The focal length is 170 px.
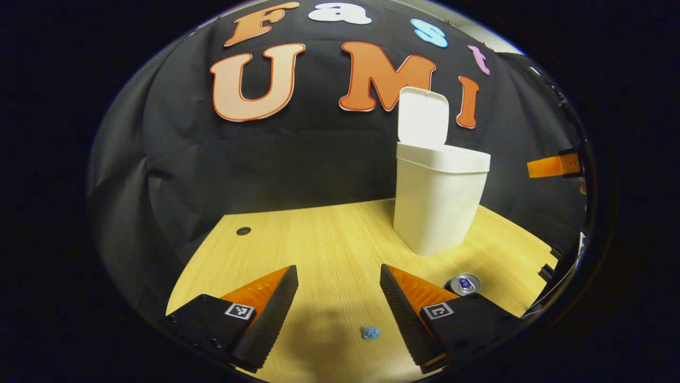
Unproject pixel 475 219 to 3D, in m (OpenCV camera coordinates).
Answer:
(0.494, 0.096, 0.477)

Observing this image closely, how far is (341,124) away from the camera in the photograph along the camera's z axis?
0.498 metres

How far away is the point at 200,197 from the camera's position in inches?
17.85

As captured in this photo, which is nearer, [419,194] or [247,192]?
[419,194]

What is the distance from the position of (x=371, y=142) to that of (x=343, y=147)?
99mm

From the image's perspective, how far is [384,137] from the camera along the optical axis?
0.541 metres

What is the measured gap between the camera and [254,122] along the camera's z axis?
1.423 ft

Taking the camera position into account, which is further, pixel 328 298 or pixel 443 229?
pixel 443 229

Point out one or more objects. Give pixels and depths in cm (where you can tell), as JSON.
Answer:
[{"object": "pop can", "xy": [465, 284]}, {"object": "wooden desktop", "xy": [330, 244], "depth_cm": 43.5}, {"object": "garbage bin", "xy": [438, 199], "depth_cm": 30.3}, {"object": "crumpled paper", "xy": [371, 332]}]

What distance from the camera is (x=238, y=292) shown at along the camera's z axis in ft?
0.274

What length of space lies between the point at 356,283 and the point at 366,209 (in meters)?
0.342

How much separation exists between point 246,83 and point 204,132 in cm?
23.1

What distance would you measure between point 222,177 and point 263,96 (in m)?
0.335

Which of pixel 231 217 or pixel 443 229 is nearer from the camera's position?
pixel 443 229

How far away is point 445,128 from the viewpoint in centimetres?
44.7

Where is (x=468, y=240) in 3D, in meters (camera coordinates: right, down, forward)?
(0.378, 0.147, 0.382)

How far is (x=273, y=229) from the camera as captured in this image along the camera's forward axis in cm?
50.5

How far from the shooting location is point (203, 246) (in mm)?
386
